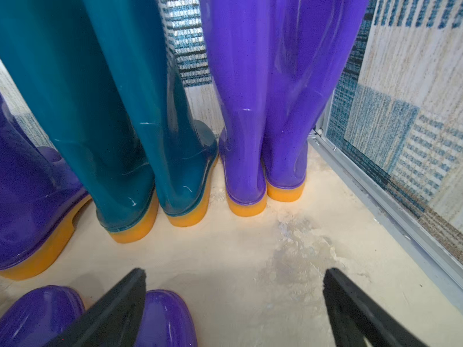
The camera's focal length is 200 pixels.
Prompt: For the next grasp on the aluminium rail seen at column 408, row 218, shift left or shift right?
Response: right

Prompt: Quick check: fingertips to the aluminium rail seen at column 408, row 218, along the approach axis, how far in centimetres?
Response: 16.8 centimetres

